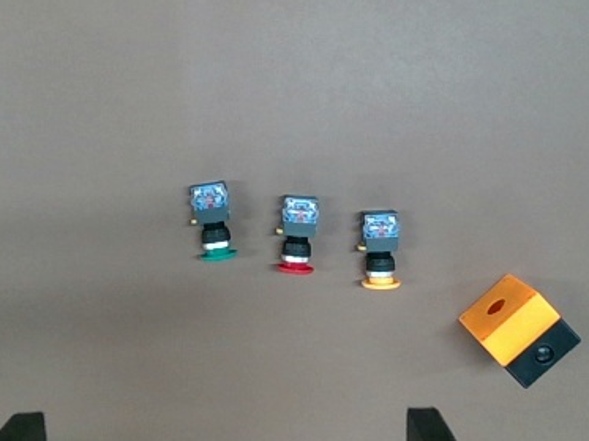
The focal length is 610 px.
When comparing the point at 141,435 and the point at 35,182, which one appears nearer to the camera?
the point at 35,182

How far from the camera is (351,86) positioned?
0.61 metres

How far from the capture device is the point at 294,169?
624mm

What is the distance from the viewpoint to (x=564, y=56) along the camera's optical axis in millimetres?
612

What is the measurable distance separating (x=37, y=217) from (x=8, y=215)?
0.03 metres

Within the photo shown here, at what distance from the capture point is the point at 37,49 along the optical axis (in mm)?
593

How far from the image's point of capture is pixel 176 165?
2.028 ft

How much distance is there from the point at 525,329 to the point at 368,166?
0.702 feet

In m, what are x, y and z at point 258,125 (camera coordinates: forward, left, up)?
(0.614, 0.037, 0.096)

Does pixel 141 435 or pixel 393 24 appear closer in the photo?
pixel 393 24

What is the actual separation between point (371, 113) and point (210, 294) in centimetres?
25.1

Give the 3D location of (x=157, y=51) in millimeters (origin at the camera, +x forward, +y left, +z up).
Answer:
(597, 137, 168)

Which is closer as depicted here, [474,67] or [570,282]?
[474,67]

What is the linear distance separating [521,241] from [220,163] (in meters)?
0.32

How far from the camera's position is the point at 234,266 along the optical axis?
638mm

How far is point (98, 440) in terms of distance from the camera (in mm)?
666

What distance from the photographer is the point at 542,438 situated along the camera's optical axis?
68.4cm

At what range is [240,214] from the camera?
629 millimetres

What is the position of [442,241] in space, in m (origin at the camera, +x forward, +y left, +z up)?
(0.642, -0.153, -0.021)

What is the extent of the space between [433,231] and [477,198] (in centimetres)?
5.6

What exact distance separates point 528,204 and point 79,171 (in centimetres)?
46.2
